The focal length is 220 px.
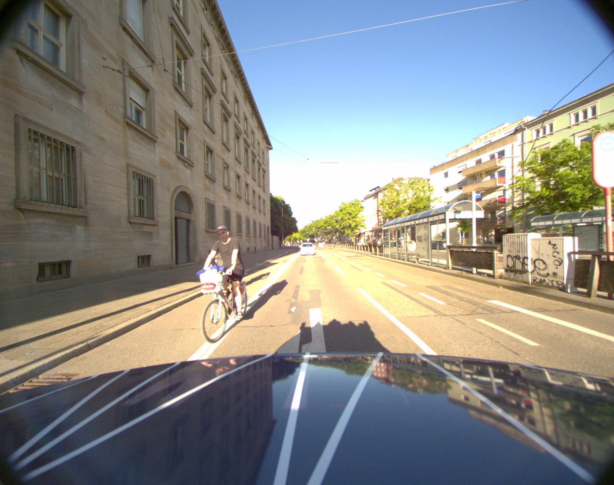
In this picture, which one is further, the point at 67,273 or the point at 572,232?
the point at 572,232

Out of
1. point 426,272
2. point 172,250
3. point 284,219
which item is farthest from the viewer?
point 284,219

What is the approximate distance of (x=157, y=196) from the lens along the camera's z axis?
1063cm

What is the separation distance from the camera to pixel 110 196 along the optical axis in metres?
8.12

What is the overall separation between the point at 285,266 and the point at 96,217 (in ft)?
32.0

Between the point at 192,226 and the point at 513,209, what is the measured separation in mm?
32954

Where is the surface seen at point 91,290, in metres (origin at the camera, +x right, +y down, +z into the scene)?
(-7.10, 1.49, 7.07)

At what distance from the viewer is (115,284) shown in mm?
8114

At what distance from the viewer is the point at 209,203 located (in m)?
16.1

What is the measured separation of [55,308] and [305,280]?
7.31 meters

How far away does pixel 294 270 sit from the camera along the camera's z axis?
12.8m

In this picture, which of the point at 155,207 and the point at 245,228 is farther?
the point at 245,228

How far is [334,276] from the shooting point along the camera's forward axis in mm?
10355

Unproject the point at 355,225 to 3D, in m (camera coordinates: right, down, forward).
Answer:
(14.36, -5.85, 65.74)

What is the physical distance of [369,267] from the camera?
13.3 m

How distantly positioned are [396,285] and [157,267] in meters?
10.9

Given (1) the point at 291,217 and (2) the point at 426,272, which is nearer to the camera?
(2) the point at 426,272

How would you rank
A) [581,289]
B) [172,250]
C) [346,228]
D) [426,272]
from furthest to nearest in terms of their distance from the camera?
[346,228] → [172,250] → [426,272] → [581,289]

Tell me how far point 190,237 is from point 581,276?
16.7m

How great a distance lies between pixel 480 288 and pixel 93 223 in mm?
13136

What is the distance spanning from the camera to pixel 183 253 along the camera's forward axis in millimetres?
13105

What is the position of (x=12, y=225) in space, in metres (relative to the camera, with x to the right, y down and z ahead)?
(-7.45, -0.48, 5.43)

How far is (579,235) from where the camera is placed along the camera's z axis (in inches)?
554
